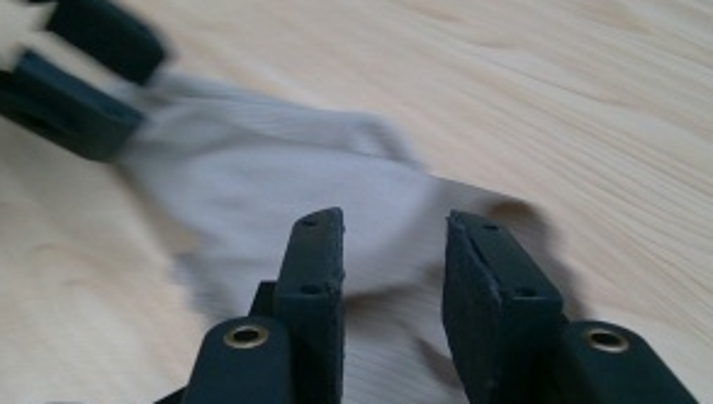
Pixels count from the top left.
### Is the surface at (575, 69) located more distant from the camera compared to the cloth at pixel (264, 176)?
Yes.

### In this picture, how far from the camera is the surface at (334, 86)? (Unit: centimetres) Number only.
25

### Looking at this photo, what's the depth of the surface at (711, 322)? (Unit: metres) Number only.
0.18

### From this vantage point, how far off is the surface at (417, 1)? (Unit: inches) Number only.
12

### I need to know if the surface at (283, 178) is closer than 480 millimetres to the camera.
Yes.

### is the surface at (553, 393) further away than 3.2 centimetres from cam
Yes.

